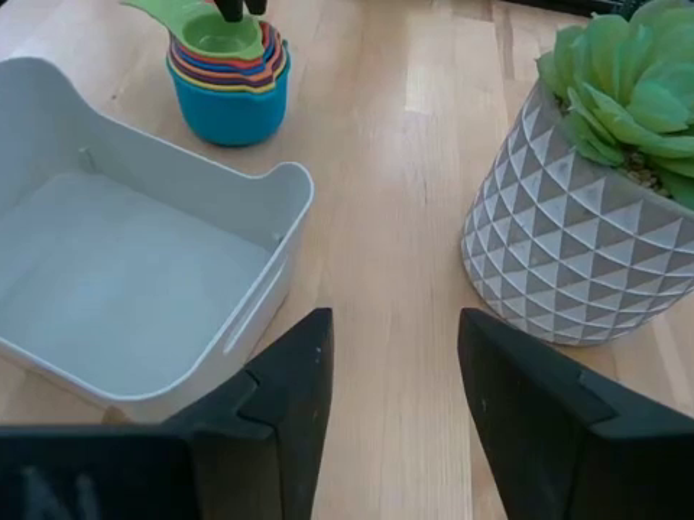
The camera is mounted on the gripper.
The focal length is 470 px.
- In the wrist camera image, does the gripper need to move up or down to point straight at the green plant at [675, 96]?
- up
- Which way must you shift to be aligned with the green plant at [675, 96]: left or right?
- right
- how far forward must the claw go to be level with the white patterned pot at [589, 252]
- roughly 11.1 centimeters
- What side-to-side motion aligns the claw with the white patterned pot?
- 9.9 centimeters to the right
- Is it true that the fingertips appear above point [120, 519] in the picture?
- yes
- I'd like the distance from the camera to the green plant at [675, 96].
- roughly 18.7 centimeters
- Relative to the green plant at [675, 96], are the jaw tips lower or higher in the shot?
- lower
